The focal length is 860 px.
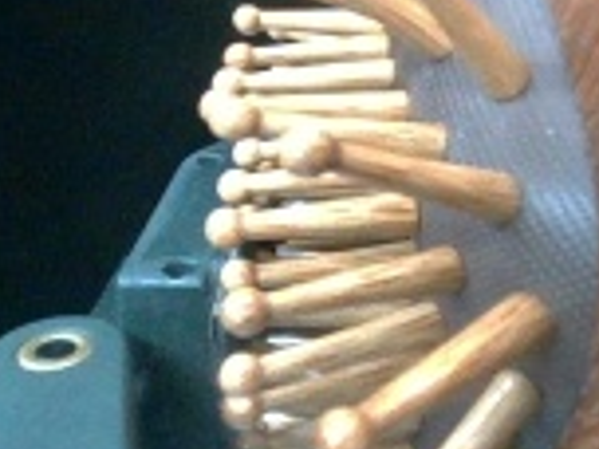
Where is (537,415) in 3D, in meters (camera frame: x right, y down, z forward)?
(0.020, 0.016, 0.072)

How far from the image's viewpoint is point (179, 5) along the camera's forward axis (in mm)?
1381

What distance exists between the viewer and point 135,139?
1.376 metres

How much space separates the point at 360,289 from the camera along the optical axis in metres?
0.086

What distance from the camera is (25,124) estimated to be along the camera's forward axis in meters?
1.242

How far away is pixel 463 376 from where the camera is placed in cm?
7.1

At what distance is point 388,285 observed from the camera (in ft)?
0.279

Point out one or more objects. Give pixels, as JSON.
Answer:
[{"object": "hairbrush", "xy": [585, 202]}]

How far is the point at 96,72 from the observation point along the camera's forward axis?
4.275 feet

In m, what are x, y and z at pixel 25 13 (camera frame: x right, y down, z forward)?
(-0.381, -0.297, 1.206)

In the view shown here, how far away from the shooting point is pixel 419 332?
8.5 cm
